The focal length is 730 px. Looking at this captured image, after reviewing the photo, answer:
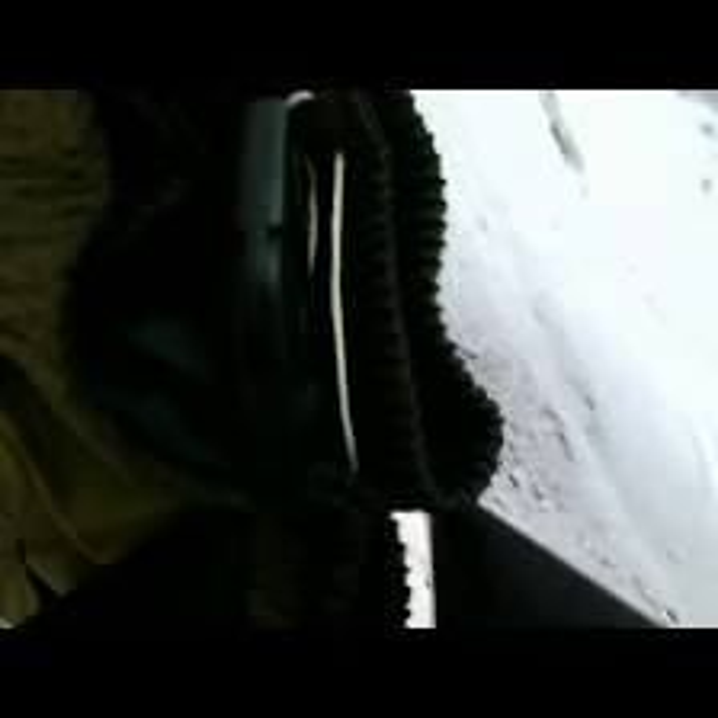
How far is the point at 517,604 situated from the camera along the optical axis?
0.108m

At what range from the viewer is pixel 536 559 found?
0.120m
